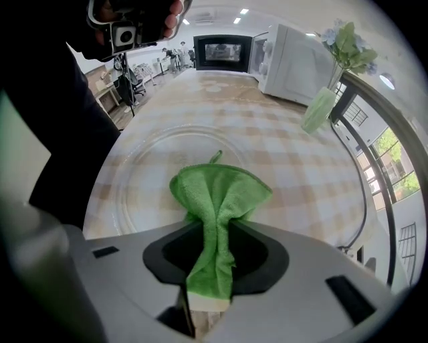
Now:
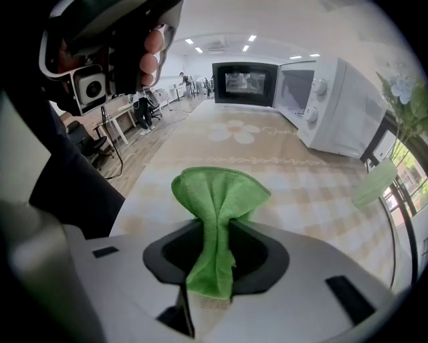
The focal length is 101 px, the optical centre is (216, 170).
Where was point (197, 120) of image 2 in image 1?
[179, 82]
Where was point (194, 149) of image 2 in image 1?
[175, 97]
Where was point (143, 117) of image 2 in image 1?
[127, 93]
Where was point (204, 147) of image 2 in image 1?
[182, 95]
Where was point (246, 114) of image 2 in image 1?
[221, 77]
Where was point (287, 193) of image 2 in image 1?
[235, 111]
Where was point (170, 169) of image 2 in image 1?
[157, 107]
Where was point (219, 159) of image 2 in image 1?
[191, 99]
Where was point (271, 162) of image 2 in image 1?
[229, 99]
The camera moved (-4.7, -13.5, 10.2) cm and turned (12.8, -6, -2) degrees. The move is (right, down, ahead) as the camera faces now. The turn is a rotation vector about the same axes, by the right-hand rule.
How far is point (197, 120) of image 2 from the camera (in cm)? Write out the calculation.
Same point in image 1: (179, 82)
Lens distortion: too large to triangulate
Depth by eye ≈ 40.0 cm
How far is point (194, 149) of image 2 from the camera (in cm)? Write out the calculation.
Same point in image 1: (175, 97)
Lens distortion: too large to triangulate
Depth by eye ≈ 25.9 cm
